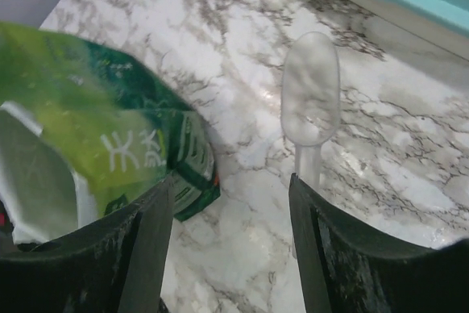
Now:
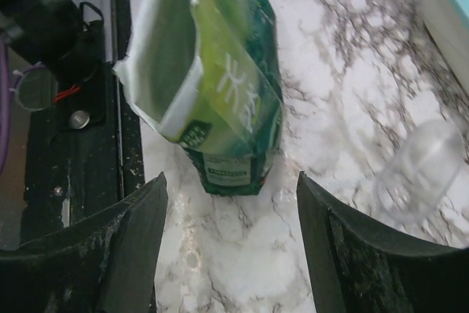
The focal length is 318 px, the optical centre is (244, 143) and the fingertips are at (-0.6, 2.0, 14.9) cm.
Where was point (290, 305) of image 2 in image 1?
[280, 267]
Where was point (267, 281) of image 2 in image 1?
[253, 259]
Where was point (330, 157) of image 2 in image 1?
[249, 123]
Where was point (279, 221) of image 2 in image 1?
[237, 203]
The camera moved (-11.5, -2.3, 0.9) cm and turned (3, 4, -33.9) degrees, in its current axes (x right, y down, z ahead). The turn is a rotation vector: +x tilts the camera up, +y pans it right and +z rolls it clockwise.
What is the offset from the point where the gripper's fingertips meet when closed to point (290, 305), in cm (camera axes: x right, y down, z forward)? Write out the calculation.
In image 1: (280, 267)
Lens distortion: small
Without the rotation = (280, 267) rotated by (-3, -4, 33.9) degrees = (178, 279)
Shift in x = 178 - 290 = -112 px
Pixels from centre = 178 - 244 = -66 px
Depth = (focal length * move right - pixels from centre * move ahead) / shift = (318 * (-11.5) - (-66) * 0.9) / (-112) = (-3657 - (-59.4)) / (-112) = -3597.6 / (-112) = 32.1 cm
Right of the camera ≈ 4.7 cm
Down from the camera ≈ 16.5 cm
From the fingertips = (right, down, depth) - fingertips = (4.7, 16.5, 32.1) - (-0.6, 2.0, 14.9) = (5.3, 14.5, 17.2) cm
Between the fingers? no
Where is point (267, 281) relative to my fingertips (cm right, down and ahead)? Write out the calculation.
In image 1: (253, 259)
Lens distortion: small
Without the rotation = (253, 259) rotated by (-3, -4, 33.9) degrees = (159, 257)
Shift in x = 159 - 267 = -108 px
Pixels from centre = 159 - 244 = -85 px
Depth = (focal length * move right - pixels from centre * move ahead) / shift = (318 * (-11.5) - (-85) * 0.9) / (-108) = (-3657 - (-76.5)) / (-108) = -3580.5 / (-108) = 33.2 cm
Right of the camera = (x - centre x) * depth / focal length = (267 - 244) * 33.2 / 318 = 2.4 cm
Down from the camera = (y - centre y) * depth / focal length = (281 - 143) * 33.2 / 318 = 14.4 cm
From the fingertips = (right, down, depth) - fingertips = (2.4, 14.4, 33.2) - (-0.6, 2.0, 14.9) = (3.0, 12.4, 18.3) cm
Between the fingers? no
